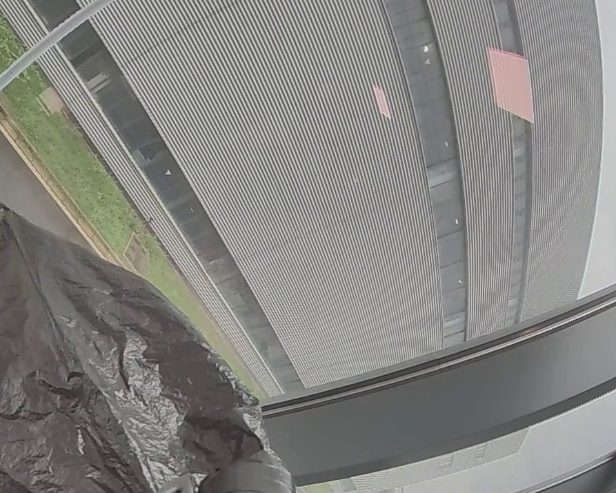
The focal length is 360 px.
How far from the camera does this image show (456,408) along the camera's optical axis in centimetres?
63.2

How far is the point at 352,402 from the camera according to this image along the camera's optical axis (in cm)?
68.8

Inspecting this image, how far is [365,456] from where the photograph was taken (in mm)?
594

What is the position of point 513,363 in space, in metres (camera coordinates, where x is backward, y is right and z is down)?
(-0.671, 0.413, 0.209)

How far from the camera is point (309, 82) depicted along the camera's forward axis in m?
0.858

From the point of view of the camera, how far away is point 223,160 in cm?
92.6

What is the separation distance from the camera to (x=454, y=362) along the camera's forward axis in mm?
703

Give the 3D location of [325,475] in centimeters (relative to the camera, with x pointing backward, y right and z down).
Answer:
(-59.5, 5.3, 41.3)

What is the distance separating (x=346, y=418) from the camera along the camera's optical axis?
2.175 feet

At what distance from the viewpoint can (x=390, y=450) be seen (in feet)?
1.947

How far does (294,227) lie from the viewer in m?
1.048

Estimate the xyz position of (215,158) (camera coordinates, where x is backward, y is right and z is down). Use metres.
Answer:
(-0.920, -0.232, -0.234)
